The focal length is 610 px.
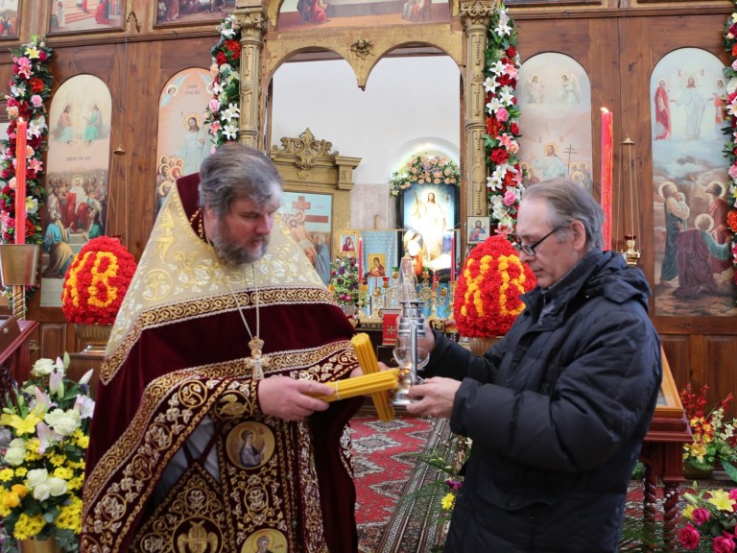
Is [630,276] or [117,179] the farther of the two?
[117,179]

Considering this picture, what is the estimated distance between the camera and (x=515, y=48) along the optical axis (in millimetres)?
6779

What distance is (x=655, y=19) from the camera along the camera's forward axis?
21.7 ft

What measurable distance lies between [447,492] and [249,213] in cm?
241

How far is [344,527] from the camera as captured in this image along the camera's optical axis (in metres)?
2.31

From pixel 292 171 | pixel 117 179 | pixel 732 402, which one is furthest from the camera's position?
pixel 292 171

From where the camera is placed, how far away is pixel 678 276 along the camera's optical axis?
21.1 ft

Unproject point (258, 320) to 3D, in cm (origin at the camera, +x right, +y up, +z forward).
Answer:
(-38, -15, 215)

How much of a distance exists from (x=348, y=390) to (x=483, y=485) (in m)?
0.50

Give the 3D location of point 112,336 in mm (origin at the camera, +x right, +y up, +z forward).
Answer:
(-859, -201, 2074)

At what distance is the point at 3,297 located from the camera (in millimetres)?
8367

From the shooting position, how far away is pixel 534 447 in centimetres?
162

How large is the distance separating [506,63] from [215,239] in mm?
5331

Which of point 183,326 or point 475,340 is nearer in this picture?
point 183,326

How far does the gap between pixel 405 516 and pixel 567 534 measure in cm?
286

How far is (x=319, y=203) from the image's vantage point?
13.6 metres

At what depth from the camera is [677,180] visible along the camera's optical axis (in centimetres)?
649

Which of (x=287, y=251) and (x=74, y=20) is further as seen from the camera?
(x=74, y=20)

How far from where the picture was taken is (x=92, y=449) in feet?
6.55

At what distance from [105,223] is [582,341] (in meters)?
7.19

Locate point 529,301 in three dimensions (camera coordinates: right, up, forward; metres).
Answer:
(0.54, -0.09, 2.08)

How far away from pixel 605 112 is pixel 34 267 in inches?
131

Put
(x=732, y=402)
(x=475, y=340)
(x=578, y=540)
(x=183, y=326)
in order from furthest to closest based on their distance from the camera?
(x=732, y=402) > (x=475, y=340) > (x=183, y=326) > (x=578, y=540)
